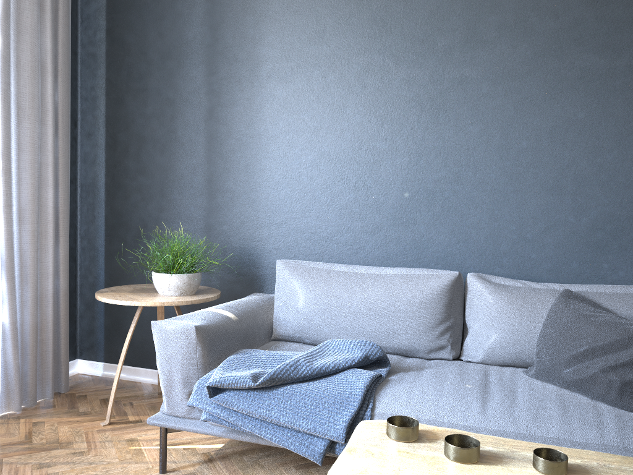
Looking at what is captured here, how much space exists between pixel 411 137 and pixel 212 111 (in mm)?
1094

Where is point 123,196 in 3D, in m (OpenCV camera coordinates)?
(-1.13, -0.29, 3.19)

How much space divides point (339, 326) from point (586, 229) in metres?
1.19

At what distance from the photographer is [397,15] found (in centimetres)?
266

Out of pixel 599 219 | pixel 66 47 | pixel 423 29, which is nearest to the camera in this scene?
pixel 599 219

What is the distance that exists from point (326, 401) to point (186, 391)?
0.57 metres

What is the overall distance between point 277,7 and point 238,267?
138 centimetres

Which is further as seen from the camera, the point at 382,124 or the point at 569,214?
the point at 382,124

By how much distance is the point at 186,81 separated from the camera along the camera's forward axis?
3027 millimetres

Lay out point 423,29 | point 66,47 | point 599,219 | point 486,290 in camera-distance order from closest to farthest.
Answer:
point 486,290 → point 599,219 → point 423,29 → point 66,47

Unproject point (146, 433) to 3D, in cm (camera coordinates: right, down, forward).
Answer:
(-77, 85, 249)

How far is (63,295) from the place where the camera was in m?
2.93

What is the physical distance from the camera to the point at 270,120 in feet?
9.48

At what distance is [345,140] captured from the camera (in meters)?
2.77

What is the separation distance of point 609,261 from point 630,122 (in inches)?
24.1

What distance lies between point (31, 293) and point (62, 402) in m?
0.60

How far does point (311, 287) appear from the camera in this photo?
247 centimetres

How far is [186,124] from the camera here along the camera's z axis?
3.04 meters

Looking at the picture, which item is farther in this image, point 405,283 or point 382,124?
point 382,124

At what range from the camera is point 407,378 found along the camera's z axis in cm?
205

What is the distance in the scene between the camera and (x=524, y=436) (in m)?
1.71

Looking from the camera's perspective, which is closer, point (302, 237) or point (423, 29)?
point (423, 29)

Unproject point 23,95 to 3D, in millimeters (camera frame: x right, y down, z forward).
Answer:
(-1415, -728, 2649)
